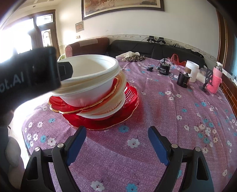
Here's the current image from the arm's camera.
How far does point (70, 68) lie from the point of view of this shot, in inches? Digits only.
3.3
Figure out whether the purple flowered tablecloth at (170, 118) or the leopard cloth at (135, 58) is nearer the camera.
purple flowered tablecloth
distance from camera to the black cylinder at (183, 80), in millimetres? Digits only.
314
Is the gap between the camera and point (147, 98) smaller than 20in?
yes
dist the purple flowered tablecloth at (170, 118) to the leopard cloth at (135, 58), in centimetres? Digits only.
51.6
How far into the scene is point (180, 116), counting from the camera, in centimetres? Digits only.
21.8
